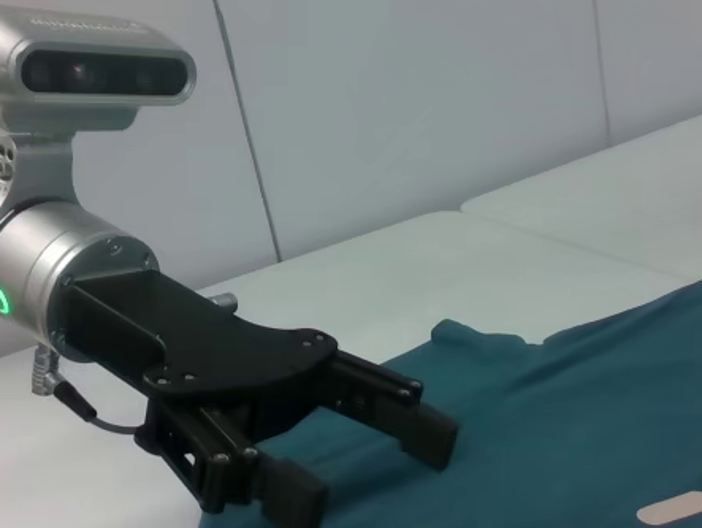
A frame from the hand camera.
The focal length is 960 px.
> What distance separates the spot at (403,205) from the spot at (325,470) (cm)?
48.5 centimetres
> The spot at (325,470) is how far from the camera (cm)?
51.1 centimetres
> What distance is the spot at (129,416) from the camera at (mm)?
646 millimetres
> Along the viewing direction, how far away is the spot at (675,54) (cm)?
103.7 centimetres
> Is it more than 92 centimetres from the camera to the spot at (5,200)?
nope
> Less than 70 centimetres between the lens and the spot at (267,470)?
yep
